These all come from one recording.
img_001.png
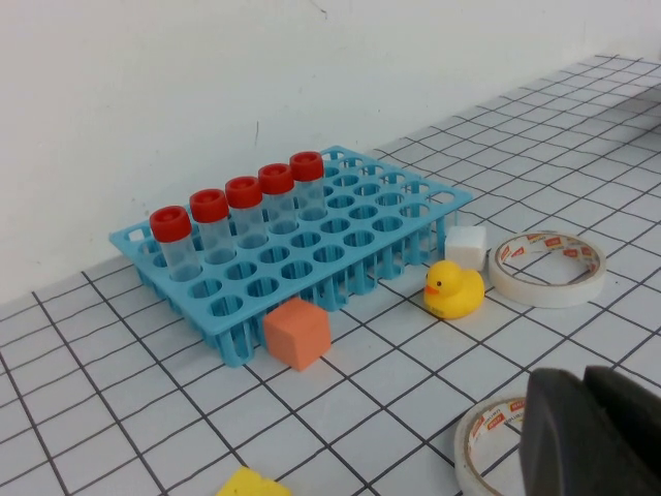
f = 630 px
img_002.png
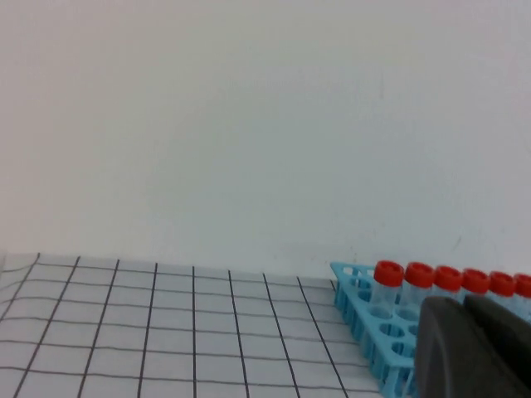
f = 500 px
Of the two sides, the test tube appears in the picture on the right.
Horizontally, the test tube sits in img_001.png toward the left.
